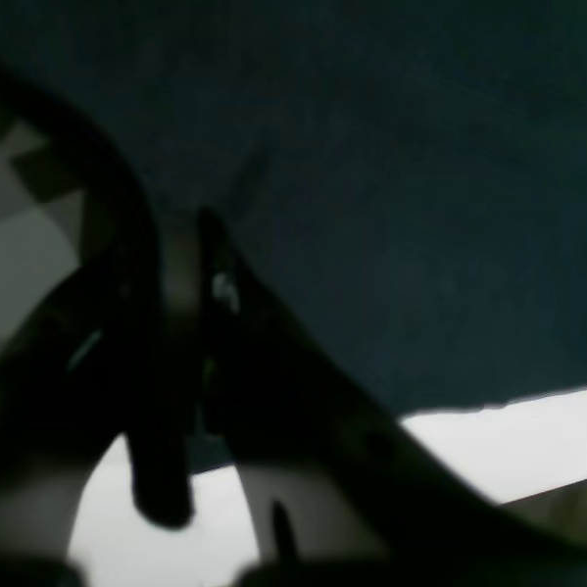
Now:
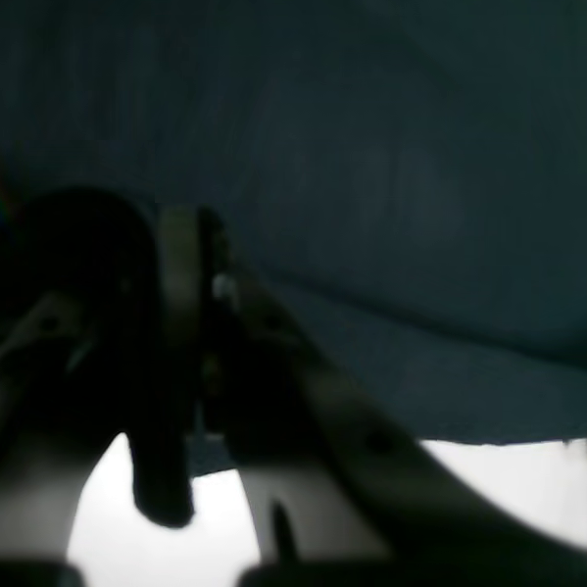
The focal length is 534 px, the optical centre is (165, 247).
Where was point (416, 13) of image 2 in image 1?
out of view
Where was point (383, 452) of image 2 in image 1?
on the gripper
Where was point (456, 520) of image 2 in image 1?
on the gripper
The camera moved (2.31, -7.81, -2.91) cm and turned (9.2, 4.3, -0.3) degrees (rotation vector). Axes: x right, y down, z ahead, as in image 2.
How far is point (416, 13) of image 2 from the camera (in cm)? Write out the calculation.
Same point in image 1: out of view, so can't triangulate
Depth by eye ~ 26.5 cm
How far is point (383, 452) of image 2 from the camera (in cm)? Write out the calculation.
Same point in image 1: it moves with the camera, so can't triangulate
Depth by eye ~ 6.0 cm
